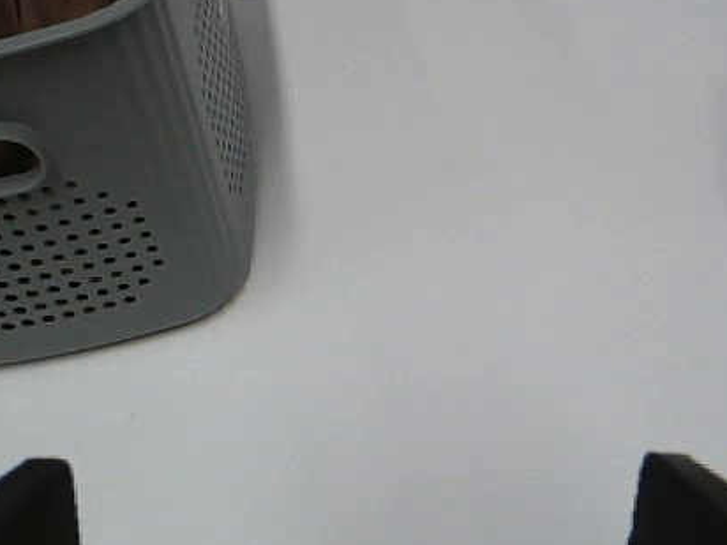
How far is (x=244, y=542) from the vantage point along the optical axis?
38.8 centimetres

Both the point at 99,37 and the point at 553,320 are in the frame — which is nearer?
the point at 99,37

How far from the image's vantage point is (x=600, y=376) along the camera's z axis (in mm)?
428

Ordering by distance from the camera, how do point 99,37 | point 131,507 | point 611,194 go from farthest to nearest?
point 611,194
point 131,507
point 99,37

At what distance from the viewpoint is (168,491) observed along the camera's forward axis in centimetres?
40.8

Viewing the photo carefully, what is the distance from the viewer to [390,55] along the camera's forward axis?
608 mm

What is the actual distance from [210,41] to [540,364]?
22.9 centimetres

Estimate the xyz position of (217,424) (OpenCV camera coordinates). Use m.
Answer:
(-0.072, 0.075, 0.428)

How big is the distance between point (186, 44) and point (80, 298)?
0.136 m

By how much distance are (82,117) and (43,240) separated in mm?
71

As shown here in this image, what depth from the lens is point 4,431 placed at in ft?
1.435

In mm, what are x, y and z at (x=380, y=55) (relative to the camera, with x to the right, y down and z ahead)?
(12, -151, 609)

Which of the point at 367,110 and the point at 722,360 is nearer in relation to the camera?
the point at 722,360

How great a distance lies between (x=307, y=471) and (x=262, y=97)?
0.285 m

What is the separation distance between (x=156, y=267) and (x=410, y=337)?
0.438 feet

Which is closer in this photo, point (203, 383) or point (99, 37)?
point (99, 37)

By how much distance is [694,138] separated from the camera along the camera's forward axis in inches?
20.60

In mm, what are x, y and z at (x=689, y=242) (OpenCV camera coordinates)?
(175, -16, 473)

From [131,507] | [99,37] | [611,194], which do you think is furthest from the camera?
[611,194]

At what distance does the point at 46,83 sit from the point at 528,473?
10.29 inches

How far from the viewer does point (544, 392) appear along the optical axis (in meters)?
0.424

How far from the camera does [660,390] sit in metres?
0.422

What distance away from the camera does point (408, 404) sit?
0.426 meters
